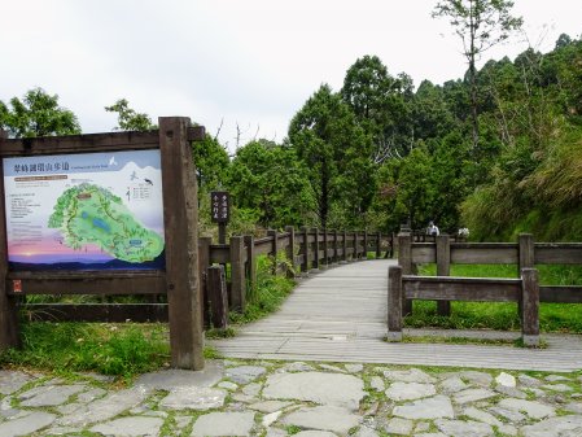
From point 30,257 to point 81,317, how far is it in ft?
2.35

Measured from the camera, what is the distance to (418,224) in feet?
106

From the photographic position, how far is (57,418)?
349 cm

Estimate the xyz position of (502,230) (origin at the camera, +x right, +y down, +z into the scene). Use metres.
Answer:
(4.64, 0.26, 11.31)

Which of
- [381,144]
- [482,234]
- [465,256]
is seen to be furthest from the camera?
[381,144]

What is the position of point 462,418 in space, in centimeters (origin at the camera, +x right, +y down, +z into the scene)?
(112, 131, 338)

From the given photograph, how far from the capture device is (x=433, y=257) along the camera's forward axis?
6441mm

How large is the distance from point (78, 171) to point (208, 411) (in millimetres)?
2443

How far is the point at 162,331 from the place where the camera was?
5.78 metres

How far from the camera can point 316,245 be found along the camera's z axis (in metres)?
13.4

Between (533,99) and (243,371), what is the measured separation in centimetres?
1622

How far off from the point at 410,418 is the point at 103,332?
3.59 meters

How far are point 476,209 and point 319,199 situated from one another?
654 inches

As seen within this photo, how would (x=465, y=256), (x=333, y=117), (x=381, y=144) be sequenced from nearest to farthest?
1. (x=465, y=256)
2. (x=333, y=117)
3. (x=381, y=144)

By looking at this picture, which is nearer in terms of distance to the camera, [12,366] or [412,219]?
[12,366]

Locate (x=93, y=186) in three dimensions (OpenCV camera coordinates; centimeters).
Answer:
(-176, -29, 463)

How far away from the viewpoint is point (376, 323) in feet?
21.3

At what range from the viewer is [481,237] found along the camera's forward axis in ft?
39.7

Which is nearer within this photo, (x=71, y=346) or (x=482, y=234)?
(x=71, y=346)

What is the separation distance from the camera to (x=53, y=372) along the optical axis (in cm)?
444

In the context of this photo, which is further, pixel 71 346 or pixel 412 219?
pixel 412 219

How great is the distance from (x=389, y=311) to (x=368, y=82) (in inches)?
1390

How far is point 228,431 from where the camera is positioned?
3.24 metres
